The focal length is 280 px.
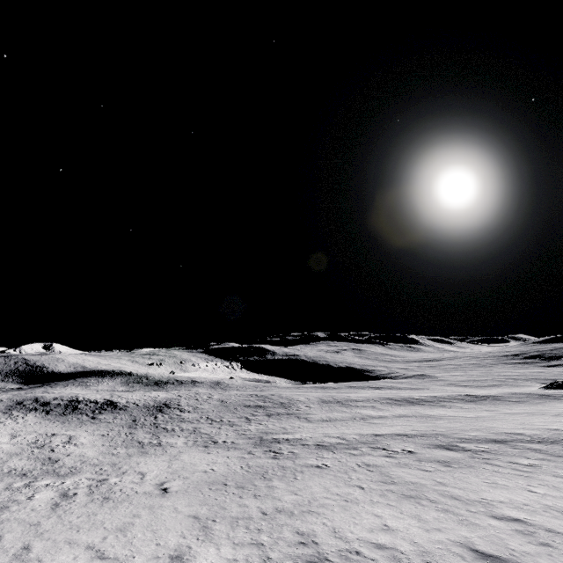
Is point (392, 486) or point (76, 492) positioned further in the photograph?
point (76, 492)

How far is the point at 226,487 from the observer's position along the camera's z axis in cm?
1367

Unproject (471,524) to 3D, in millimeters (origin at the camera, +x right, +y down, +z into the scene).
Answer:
(5925, 7567, 8758)

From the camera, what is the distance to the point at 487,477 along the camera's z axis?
496 inches

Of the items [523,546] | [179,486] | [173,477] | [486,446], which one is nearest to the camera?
[523,546]

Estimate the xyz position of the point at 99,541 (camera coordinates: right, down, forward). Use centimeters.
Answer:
(-590, 844, 914)

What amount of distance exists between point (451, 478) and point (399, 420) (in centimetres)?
2097

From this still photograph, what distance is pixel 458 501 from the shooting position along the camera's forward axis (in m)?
10.4

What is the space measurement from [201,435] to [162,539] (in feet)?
74.1

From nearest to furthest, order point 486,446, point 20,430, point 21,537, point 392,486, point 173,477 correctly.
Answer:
point 21,537 → point 392,486 → point 173,477 → point 486,446 → point 20,430

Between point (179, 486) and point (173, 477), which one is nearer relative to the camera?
point (179, 486)

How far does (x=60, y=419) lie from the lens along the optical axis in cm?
3853

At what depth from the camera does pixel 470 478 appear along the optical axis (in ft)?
41.1

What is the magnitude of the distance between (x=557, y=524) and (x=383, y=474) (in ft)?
21.9

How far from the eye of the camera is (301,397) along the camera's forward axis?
5441 centimetres

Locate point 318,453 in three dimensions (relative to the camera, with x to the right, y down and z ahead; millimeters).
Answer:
(2521, 11598, 18984)

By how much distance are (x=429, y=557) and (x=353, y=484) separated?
19.6 ft

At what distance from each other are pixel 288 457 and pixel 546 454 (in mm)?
14513

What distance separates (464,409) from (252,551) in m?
42.1

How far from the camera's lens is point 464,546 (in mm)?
7641

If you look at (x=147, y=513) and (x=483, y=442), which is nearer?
(x=147, y=513)

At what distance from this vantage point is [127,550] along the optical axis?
8.48m

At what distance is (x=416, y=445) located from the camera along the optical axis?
1916 centimetres
